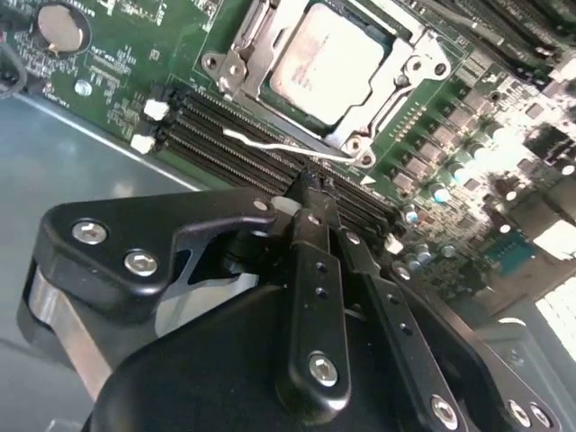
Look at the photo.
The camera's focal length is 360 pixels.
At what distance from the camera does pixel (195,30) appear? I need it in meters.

0.165 meters

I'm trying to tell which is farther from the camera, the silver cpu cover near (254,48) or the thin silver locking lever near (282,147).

the thin silver locking lever

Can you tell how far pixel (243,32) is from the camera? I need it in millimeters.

160 millimeters

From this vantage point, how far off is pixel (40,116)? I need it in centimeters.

18.4 centimeters

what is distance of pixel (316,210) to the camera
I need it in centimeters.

13.0 centimeters

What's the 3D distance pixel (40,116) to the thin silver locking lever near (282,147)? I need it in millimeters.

127 millimeters

